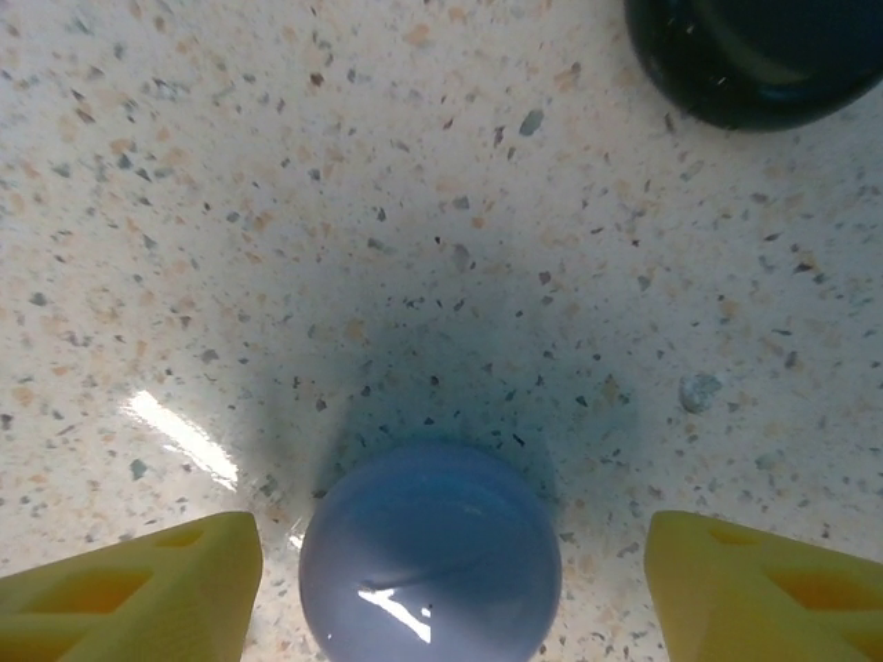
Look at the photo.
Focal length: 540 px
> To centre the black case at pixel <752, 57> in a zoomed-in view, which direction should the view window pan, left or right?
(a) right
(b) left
(a)
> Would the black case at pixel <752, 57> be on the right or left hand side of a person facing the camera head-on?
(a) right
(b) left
(b)
